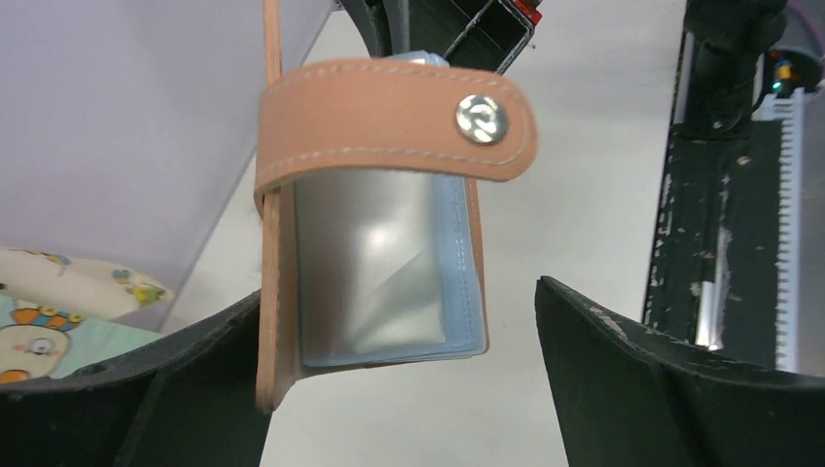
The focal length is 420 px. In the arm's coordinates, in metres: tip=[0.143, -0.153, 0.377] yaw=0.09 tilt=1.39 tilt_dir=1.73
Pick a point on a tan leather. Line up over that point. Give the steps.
Tan leather: pixel (359, 114)
Where the gripper would land: (413, 287)
Error right in the image ≈ 0.028 m (as if seen from straight overhead; perspective puts the point's pixel left of the landing spot)
Error up in the image ≈ -0.006 m (as if seen from straight overhead; perspective puts the point's pixel above the landing spot)
Image right, in the arm's axes = (cos(yaw), sin(yaw)) = (cos(0.09), sin(0.09)) = (0.996, 0.090)
Image up, in the arm's axes = (-sin(yaw), cos(yaw)) = (-0.090, 0.996)
Move = error right * image right + error up * image up = 0.028 * (0.996, 0.090) + (-0.006) * (-0.090, 0.996) = (0.028, -0.003) m
New position = tip + move = (0.143, -0.153) + (0.028, -0.003) = (0.171, -0.156) m
Length of the move = sqrt(0.028^2 + (-0.003)^2) = 0.028 m
Already lined up (within 0.02 m)? 0.028 >= 0.02, so no
